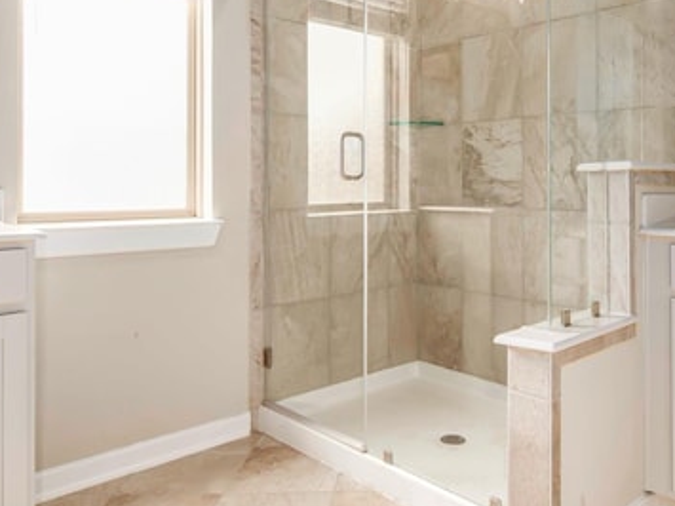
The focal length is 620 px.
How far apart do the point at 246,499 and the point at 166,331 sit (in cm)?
69

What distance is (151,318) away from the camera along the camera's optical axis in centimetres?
248

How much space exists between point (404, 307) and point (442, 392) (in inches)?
16.3

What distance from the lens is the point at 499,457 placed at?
2.15 metres

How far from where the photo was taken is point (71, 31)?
228cm

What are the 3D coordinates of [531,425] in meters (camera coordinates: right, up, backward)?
(0.49, -0.43, -1.55)

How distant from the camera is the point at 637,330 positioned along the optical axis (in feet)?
5.95

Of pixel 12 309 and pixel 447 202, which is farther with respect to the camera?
pixel 447 202

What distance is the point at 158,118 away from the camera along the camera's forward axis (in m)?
2.50

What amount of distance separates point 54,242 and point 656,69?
213cm

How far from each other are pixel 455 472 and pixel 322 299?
96 centimetres

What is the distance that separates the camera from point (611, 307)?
1.84 metres

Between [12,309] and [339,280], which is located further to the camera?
[339,280]

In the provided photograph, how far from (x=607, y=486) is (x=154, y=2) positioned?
7.50ft

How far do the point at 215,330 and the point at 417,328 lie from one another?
0.89 metres

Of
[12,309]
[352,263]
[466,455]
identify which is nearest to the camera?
[12,309]

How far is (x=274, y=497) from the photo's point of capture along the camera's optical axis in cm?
220

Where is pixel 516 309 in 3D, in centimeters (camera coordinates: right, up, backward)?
(75, -23, -255)

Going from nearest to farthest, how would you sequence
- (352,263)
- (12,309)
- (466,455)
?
(12,309), (466,455), (352,263)

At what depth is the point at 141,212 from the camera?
8.15 feet

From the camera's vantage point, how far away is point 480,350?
279 centimetres

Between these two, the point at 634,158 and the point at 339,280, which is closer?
the point at 634,158

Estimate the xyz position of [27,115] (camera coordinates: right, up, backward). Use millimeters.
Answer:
(-1018, 472, -2220)
